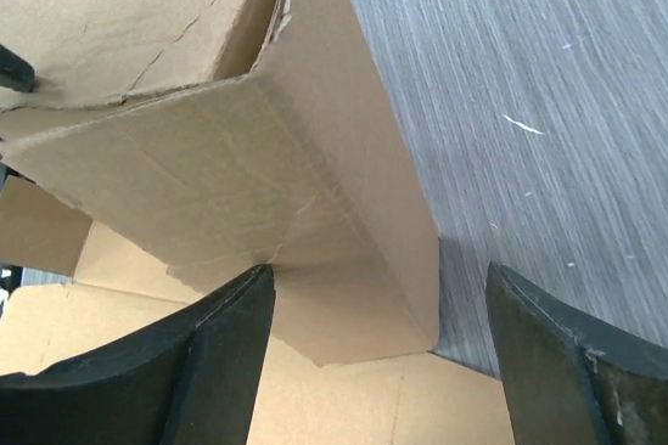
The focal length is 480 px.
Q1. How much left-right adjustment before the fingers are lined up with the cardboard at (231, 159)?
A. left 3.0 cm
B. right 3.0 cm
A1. A

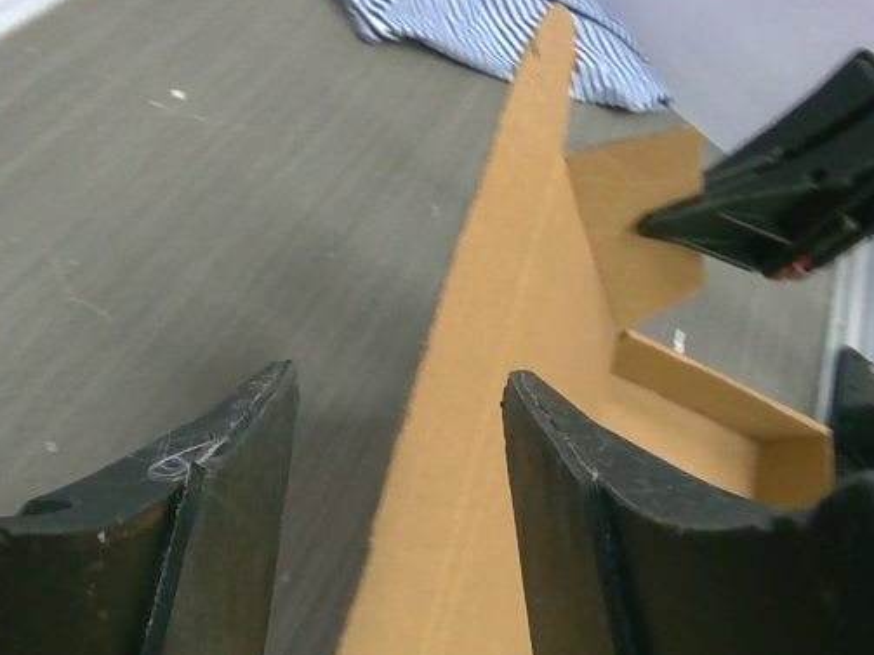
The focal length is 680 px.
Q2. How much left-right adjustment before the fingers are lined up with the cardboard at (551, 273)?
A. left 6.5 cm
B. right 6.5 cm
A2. B

